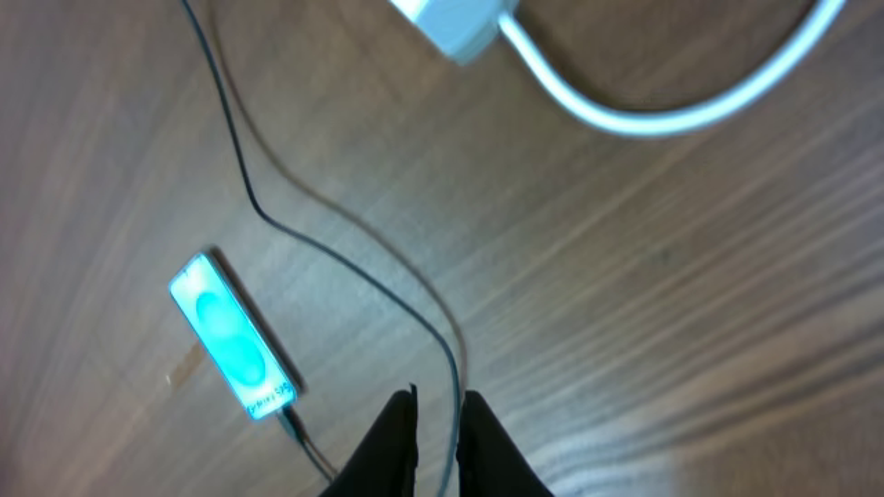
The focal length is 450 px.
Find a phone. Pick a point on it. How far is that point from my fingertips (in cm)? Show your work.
Where the fingertips would meet: pixel (436, 411), depth ≈ 9.5 cm
Phone: pixel (223, 322), depth ≈ 38.0 cm
Forward = object depth - fingertip depth = 38.0 - 9.5 = 28.5 cm
Right of the fingertips ≈ -18.2 cm
Down from the fingertips ≈ 2.9 cm
Distance = sqrt(forward^2 + right^2 + down^2) = sqrt(28.5^2 + (-18.2)^2 + 2.9^2) = 33.9 cm
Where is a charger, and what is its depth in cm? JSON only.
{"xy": [462, 25], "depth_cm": 22.9}
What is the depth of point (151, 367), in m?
0.448
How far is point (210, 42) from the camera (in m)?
0.324
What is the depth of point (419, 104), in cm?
27.3
